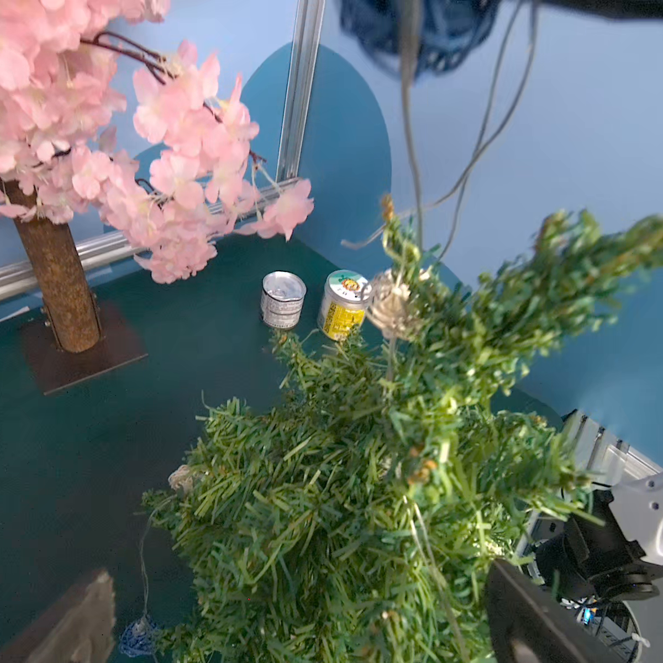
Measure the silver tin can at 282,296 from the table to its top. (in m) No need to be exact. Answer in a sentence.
It stands 0.06 metres high.

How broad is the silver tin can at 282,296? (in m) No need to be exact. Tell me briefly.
Looks like 0.07 metres.

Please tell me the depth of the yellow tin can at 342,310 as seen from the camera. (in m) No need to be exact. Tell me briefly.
0.62 metres from the camera.

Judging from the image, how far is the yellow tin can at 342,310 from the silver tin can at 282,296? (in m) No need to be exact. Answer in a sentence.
That's roughly 0.10 metres.

